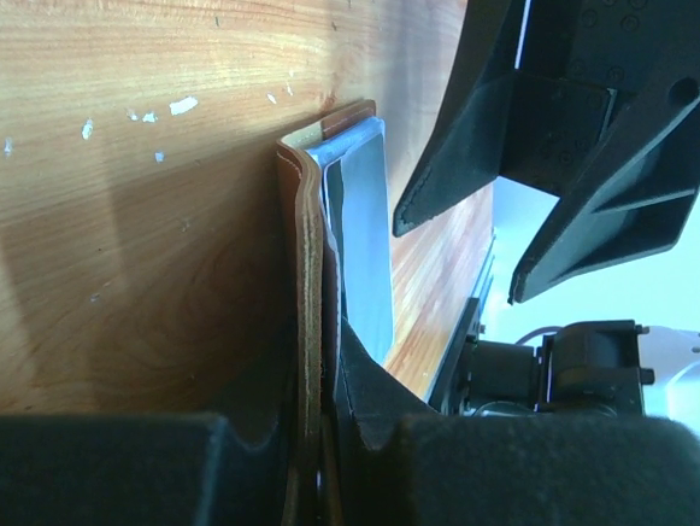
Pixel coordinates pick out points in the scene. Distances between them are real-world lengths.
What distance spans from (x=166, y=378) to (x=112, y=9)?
0.072 m

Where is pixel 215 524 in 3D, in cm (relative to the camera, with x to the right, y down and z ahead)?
(-0.9, 1.8, 3.5)

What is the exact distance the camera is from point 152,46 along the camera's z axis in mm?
97

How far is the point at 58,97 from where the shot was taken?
3.12 inches

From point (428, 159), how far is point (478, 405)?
1.024 feet

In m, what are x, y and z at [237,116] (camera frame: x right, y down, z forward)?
(-0.028, -0.036, 0.126)

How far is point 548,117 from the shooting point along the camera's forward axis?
0.229 metres

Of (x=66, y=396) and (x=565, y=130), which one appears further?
(x=565, y=130)

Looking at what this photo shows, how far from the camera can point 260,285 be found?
0.144m

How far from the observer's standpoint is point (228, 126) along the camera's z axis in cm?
12.3

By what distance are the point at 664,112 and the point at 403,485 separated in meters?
0.177

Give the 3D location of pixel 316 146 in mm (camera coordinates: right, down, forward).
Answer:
(-10, -34, 151)

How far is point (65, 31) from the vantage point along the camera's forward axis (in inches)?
3.12

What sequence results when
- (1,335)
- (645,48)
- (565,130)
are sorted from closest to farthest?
(1,335)
(645,48)
(565,130)

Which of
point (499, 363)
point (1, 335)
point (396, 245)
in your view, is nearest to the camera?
point (1, 335)

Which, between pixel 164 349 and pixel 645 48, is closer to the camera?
pixel 164 349

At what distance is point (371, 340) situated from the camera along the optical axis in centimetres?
20.2

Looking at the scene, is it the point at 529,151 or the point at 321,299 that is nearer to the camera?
the point at 321,299

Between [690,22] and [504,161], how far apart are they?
0.096 m

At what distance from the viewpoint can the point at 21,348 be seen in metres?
0.077

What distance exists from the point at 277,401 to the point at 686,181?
0.595 ft

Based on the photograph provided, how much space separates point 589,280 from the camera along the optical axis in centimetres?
72.8
